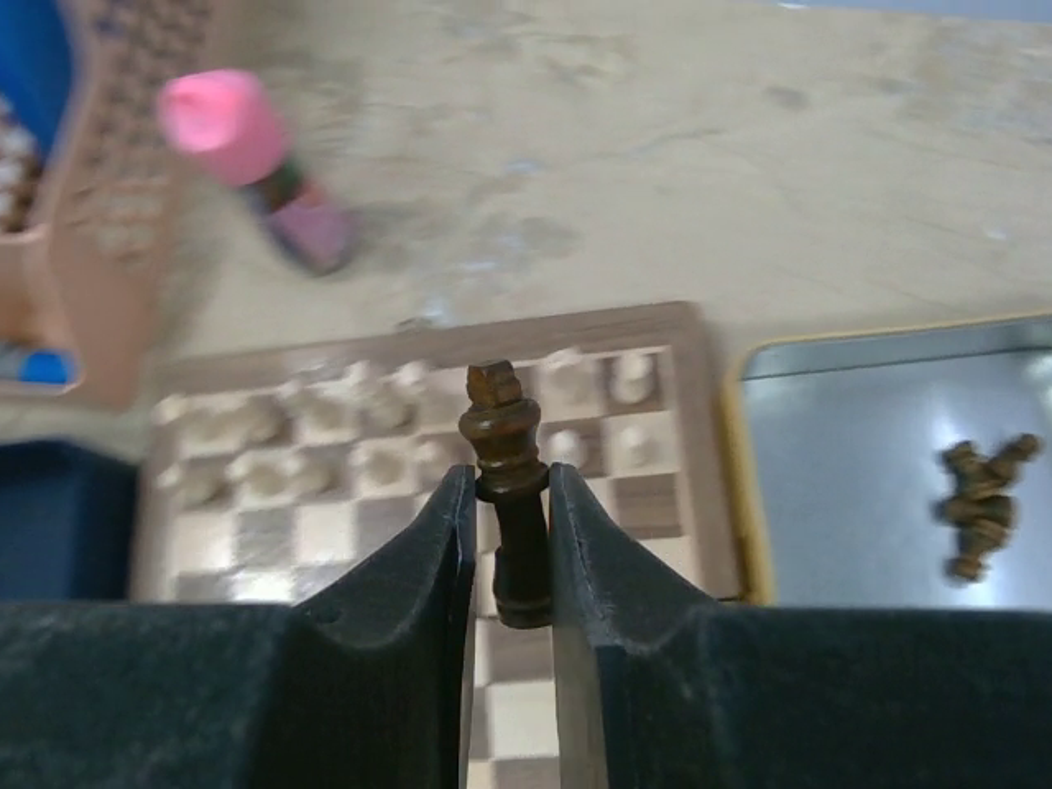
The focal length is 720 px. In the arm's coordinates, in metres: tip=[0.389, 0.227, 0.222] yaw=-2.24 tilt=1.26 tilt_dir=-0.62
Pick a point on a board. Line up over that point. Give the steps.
Board: pixel (239, 546)
Going straight down, the gripper lands at: (513, 478)
Error right in the image ≈ -0.164 m
Error up in the image ≈ 0.020 m (measured in the arm's xy plane; from this camera angle, the point appears below the landing spot)
Image right, in the arm's axes = (cos(yaw), sin(yaw)) = (cos(-2.24), sin(-2.24)) = (-0.620, -0.784)
Image up, in the arm's axes = (-sin(yaw), cos(yaw)) = (0.784, -0.620)
Move = error right × image right + error up × image up = -0.164 × (-0.620, -0.784) + 0.020 × (0.784, -0.620) = (0.117, 0.116) m
Target = tip + move = (0.389, 0.227) + (0.117, 0.116) = (0.506, 0.343) m
Distance to move = √(0.117² + 0.116²) = 0.165 m
Already lined up (within 0.02 m)? 0.165 ≥ 0.02, so no
